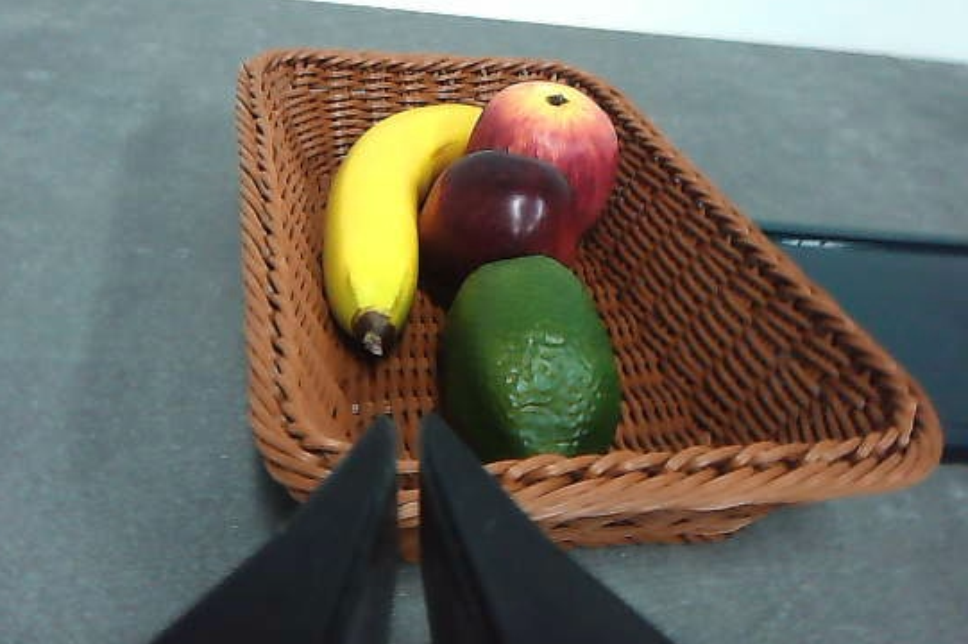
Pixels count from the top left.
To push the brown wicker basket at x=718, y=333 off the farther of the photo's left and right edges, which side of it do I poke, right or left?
Right.

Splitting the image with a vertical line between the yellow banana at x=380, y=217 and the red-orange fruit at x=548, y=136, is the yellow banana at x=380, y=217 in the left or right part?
Left.

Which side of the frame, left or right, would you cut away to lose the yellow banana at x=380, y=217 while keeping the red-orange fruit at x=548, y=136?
Left.

